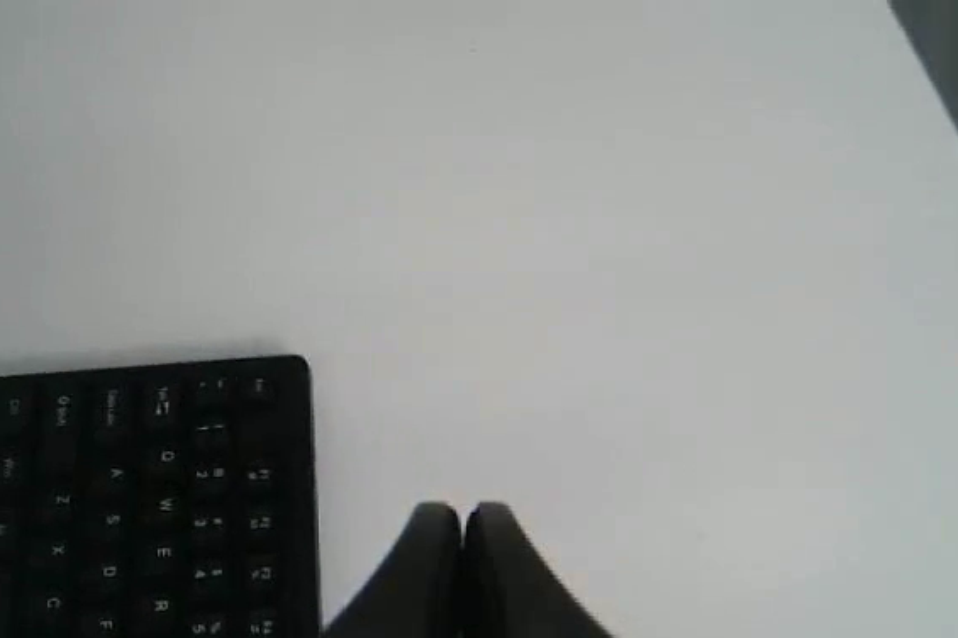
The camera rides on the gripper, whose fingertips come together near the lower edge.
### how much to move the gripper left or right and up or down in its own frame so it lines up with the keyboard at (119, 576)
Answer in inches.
left 5 / down 4

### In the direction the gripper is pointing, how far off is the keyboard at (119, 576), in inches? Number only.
6

